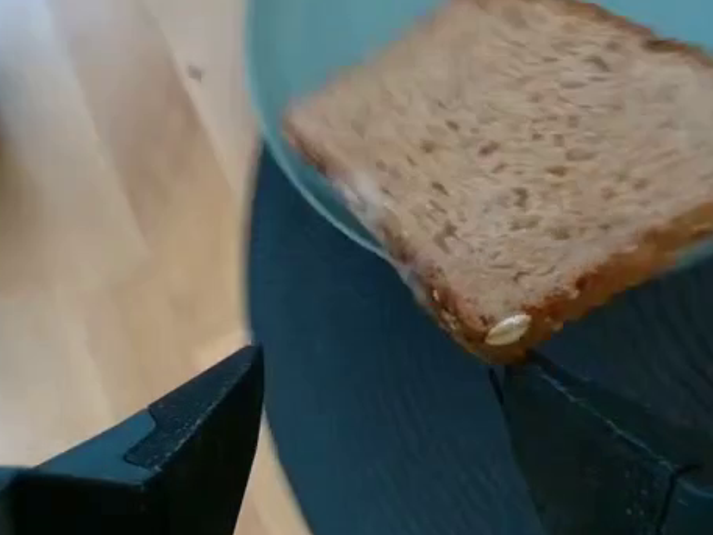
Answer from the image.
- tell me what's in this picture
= a slice of brown seeded bread hangs over the edge of a teal dish on a dark round mat, with a wooden surface beside it and two dark gripper fingers in front.
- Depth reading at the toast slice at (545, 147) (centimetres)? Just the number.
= 11.4
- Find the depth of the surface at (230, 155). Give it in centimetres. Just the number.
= 20.0
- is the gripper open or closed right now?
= it's open
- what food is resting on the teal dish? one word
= bread
